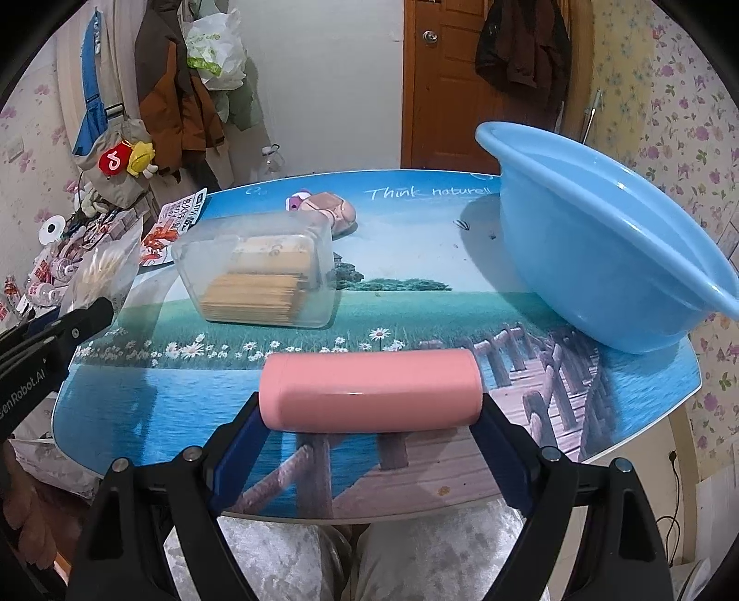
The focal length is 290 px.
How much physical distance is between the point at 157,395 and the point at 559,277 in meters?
0.247

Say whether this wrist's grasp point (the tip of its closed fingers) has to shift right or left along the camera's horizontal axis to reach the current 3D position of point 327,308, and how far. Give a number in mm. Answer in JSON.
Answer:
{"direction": "left", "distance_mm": 25}

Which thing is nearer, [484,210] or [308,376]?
[308,376]

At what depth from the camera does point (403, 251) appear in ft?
0.686

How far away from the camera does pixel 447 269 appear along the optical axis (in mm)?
194

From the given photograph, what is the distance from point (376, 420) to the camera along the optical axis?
0.099 meters

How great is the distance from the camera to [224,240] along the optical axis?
0.122 meters

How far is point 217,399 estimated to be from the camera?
0.130m

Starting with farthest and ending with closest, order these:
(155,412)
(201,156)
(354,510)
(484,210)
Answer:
1. (201,156)
2. (484,210)
3. (155,412)
4. (354,510)

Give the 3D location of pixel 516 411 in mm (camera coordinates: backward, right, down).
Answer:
(-123, 73, 47)

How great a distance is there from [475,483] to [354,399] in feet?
0.219

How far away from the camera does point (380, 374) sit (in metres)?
0.102

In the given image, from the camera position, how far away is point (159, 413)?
12.1 cm

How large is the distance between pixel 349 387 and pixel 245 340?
0.088m

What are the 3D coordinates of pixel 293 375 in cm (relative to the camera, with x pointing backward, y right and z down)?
(-10.1, -2.9, 2.2)

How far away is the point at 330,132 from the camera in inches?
49.61

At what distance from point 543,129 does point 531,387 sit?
1.735 m

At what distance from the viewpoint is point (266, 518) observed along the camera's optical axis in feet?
0.302

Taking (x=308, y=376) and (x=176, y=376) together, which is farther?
(x=176, y=376)

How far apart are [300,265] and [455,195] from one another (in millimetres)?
226

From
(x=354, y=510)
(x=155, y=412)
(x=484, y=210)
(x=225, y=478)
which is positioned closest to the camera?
(x=225, y=478)

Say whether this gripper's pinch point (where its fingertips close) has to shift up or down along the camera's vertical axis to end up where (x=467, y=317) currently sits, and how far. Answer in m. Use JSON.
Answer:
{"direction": "up", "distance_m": 0.036}

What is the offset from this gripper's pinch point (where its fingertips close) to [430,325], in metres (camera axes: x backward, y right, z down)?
(-0.032, 0.034, -0.031)

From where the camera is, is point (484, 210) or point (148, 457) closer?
point (148, 457)

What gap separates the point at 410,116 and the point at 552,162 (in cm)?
130.5

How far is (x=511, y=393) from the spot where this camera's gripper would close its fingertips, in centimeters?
7.2

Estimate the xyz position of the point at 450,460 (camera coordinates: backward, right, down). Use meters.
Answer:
(-0.109, 0.035, 0.063)
